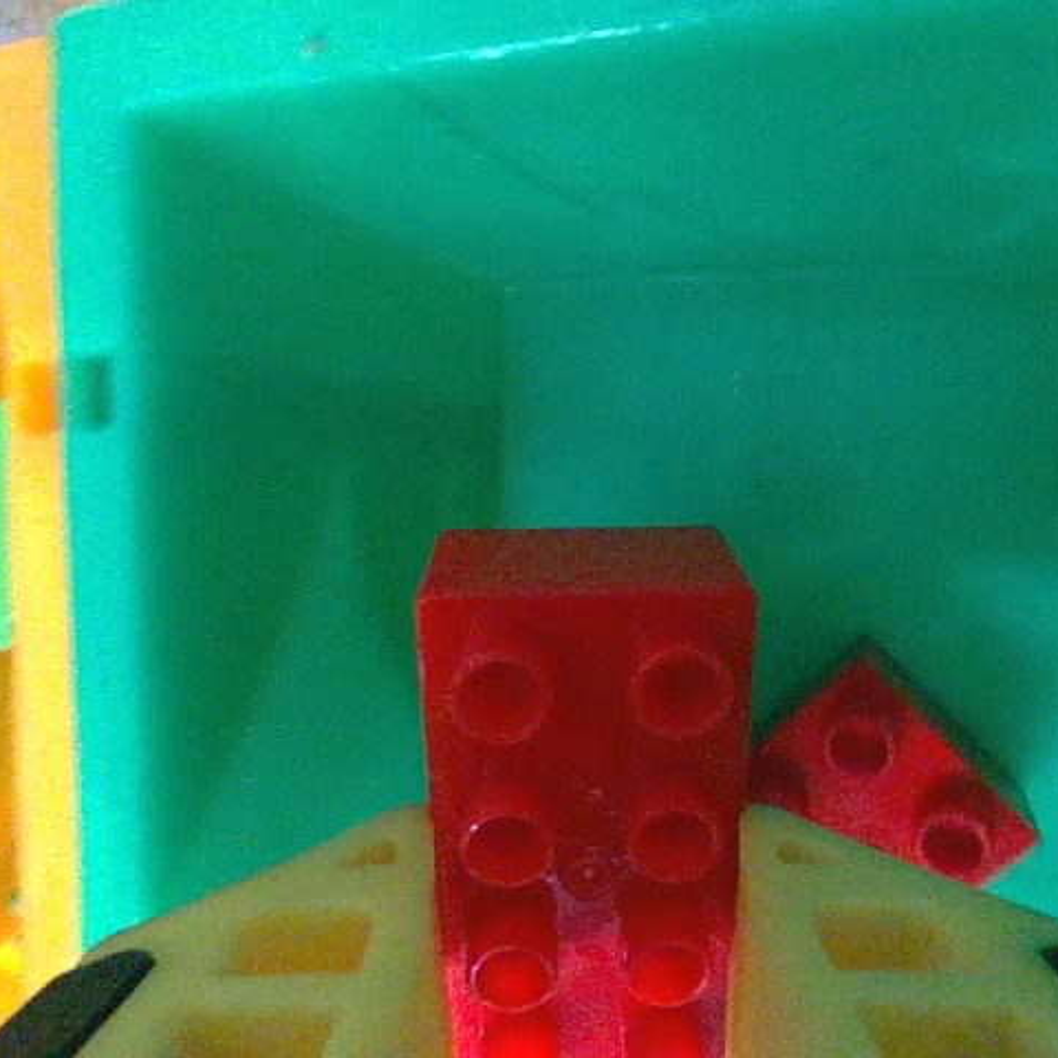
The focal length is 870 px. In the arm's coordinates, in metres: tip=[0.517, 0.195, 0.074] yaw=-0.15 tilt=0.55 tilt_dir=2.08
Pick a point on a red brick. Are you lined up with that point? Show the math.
Red brick: at (587, 706)
Spot straight below the gripper: (591, 858)
Gap right in the picture: about 0.005 m
Gap up in the picture: about 0.020 m
Picture right, in the arm's axes = (cos(yaw), sin(yaw)) = (cos(-0.15), sin(-0.15)) = (0.989, -0.149)
Picture up, in the arm's axes = (-sin(yaw), cos(yaw)) = (0.149, 0.989)
Move = gap right * picture right + gap up * picture up = 0.005 * (0.989, -0.149) + 0.020 * (0.149, 0.989) = (0.008, 0.019) m
Target = tip + move = (0.517, 0.195) + (0.008, 0.019) = (0.525, 0.214) m
Distance to move = sqrt(0.008^2 + 0.019^2) = 0.021 m
Lined up (within 0.02 m)? 0.021 >= 0.02, so no
